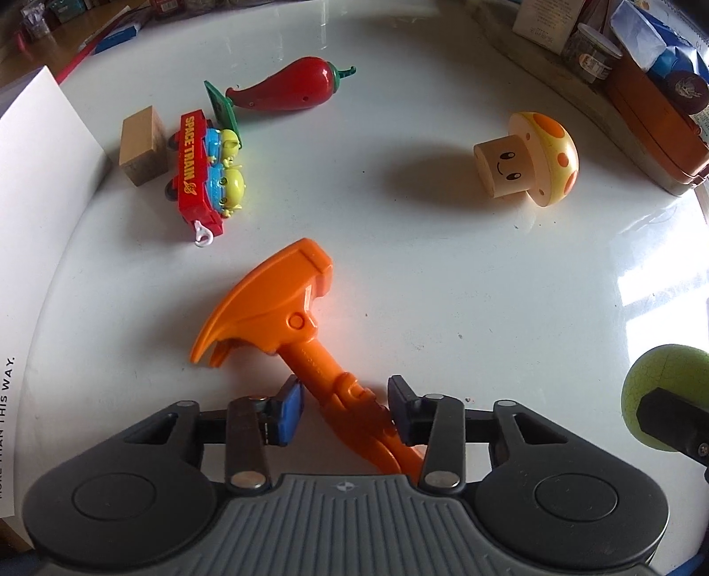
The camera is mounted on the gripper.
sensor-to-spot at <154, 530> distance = 0.041 metres
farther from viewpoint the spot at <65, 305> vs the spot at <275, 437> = The spot at <65, 305>
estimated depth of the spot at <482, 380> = 0.174 metres
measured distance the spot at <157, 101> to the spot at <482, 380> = 0.362 metres
